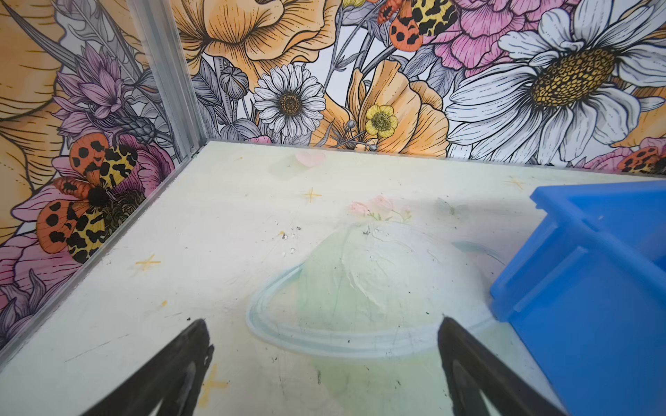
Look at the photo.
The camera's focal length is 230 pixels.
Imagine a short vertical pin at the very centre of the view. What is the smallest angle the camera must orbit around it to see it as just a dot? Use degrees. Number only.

48

